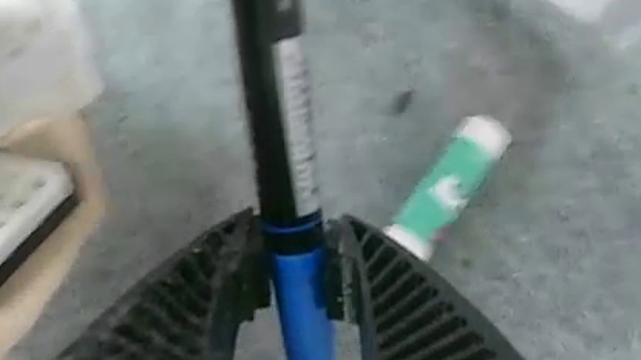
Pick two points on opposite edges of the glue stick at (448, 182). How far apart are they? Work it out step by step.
Physical size ≈ 2.0 cm
Endpoints: (431, 170), (470, 197)
Size in the image = √((470 − 431)² + (197 − 170)²) = 47 px
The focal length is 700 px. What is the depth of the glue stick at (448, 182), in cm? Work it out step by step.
Distance = focal length × physical size ÷ size in the image = 700 × 2.0 ÷ 47 = 29.8 cm
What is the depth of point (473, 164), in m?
0.295
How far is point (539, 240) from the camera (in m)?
0.300
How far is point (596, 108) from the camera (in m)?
0.321
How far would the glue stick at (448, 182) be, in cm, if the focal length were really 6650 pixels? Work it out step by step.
Distance = focal length × physical size ÷ size in the image = 6650 × 2.0 ÷ 47 = 283.0 cm
